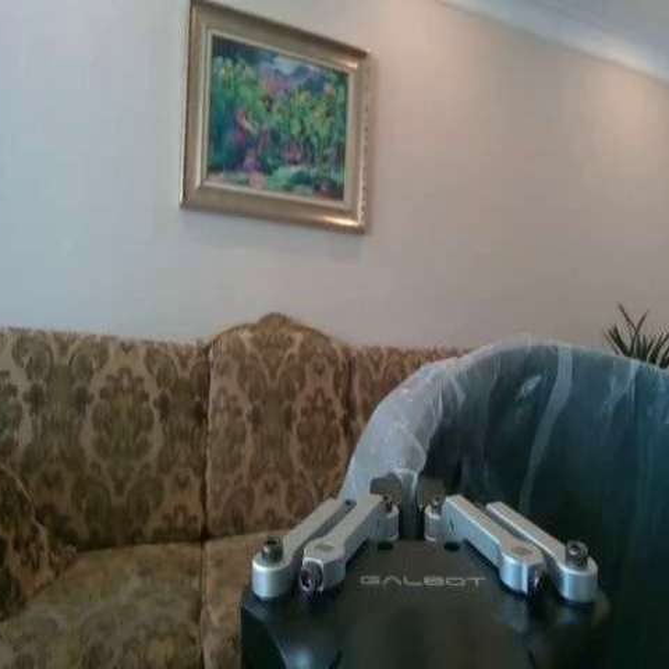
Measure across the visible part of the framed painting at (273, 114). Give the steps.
Physical size ~ 78.5 cm
Edge pixels: (185, 111), (367, 119)
Size in the image = sqrt((367 - 185)**2 + (119 - 111)**2) = 182 px
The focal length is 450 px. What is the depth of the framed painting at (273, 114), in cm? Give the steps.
Distance = focal length * physical size / size in the image = 450 * 78.5 / 182 = 194.1 cm
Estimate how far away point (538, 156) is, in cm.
253.2
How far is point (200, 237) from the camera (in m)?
1.853
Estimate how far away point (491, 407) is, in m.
0.259
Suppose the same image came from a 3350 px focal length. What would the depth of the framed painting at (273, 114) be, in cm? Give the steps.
Distance = focal length * physical size / size in the image = 3350 * 78.5 / 182 = 1444.9 cm
